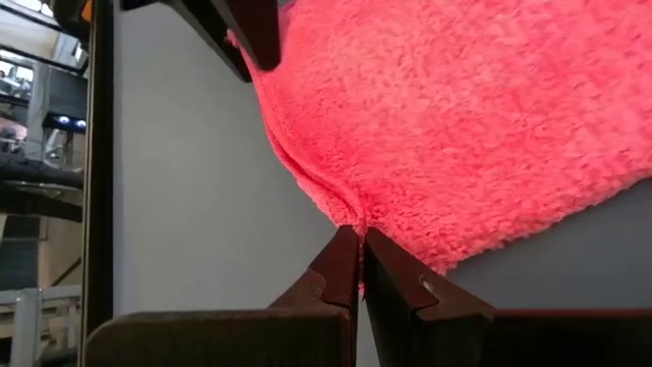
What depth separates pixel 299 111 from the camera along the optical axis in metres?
0.137

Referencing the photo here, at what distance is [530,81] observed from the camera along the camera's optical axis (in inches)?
3.81

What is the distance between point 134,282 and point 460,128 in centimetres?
30.6

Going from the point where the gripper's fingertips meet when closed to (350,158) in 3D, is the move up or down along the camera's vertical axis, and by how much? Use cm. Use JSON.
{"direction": "up", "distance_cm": 3.0}

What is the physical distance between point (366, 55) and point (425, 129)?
4.4 cm

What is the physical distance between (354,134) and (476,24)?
0.178 ft

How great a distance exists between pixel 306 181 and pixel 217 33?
0.325 feet

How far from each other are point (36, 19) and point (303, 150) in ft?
10.003

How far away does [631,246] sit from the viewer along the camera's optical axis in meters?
0.081

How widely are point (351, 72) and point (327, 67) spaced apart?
0.013 meters

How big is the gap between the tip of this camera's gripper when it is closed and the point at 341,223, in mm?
10

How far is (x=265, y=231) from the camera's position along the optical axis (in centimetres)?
17.7

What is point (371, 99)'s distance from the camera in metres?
0.128

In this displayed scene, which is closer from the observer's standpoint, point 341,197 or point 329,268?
point 329,268

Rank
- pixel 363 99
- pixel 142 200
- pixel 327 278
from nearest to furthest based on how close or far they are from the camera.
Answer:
1. pixel 327 278
2. pixel 363 99
3. pixel 142 200

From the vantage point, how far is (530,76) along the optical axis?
0.097 meters

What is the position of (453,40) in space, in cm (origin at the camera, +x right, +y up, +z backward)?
(4.2, 5.0, -11.1)

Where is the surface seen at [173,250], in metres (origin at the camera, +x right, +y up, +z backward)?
(-0.118, -0.048, -0.249)

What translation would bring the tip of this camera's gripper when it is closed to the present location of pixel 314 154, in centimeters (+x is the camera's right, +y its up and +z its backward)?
(-1.6, 3.2, -1.9)

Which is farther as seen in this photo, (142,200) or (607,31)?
(142,200)

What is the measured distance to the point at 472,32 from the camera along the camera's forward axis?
0.107m

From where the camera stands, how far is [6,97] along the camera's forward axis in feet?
7.140

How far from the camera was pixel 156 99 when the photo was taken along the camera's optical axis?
1.045 ft

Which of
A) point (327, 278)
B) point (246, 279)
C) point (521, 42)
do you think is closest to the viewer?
point (327, 278)

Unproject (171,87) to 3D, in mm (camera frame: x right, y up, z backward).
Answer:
(-142, 90, -296)

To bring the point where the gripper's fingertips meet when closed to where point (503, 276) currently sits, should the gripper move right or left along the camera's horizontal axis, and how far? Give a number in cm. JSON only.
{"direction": "right", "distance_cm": 4.3}

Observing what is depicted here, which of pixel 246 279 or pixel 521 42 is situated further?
pixel 246 279
